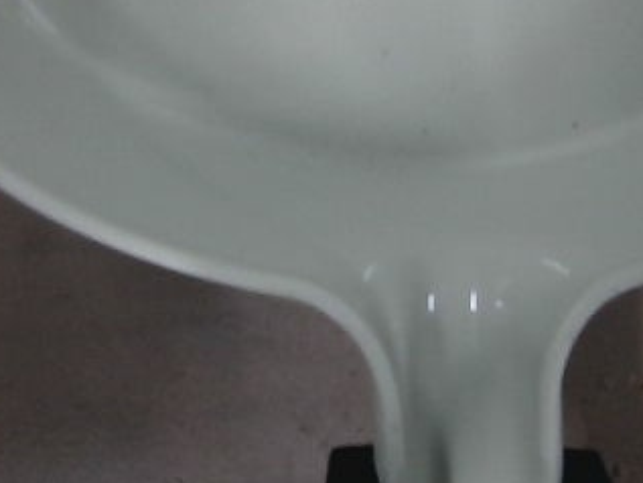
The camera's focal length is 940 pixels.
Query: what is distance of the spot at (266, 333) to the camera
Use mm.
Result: about 215 mm
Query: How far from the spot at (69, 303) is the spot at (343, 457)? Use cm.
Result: about 8.7 cm
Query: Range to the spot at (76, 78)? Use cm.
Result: about 19.5 cm
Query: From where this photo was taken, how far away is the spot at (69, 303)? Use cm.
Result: about 21.6 cm
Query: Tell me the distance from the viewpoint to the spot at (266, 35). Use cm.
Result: about 19.7 cm
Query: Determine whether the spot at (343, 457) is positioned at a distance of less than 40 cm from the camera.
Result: yep
